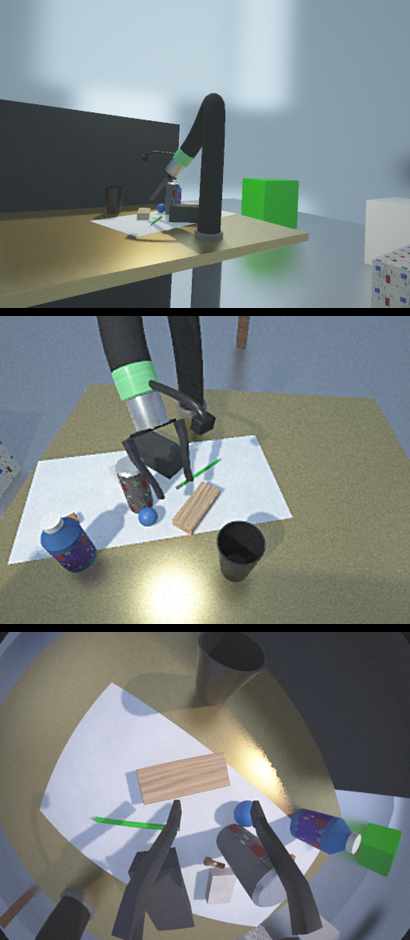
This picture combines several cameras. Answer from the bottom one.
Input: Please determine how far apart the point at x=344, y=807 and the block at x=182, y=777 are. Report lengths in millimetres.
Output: 2051
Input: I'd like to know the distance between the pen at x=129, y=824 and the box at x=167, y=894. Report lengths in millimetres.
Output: 111
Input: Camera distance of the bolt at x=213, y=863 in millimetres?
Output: 222
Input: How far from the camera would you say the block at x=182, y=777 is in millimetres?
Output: 194
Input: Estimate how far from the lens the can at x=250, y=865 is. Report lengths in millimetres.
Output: 128
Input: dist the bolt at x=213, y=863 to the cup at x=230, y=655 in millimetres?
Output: 305
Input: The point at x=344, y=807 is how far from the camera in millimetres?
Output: 1308
